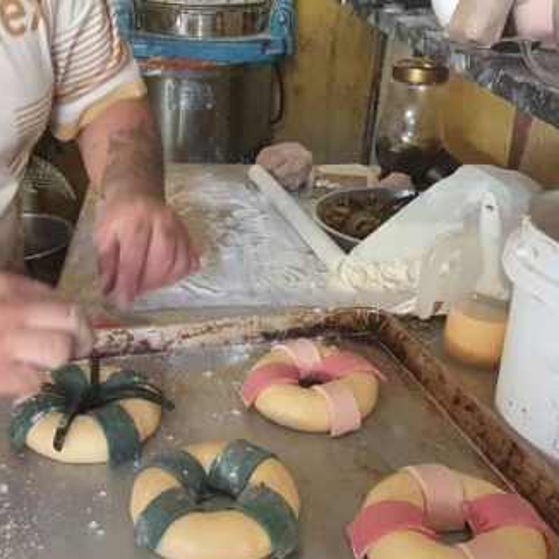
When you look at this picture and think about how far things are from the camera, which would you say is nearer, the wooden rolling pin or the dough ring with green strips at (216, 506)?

The dough ring with green strips.

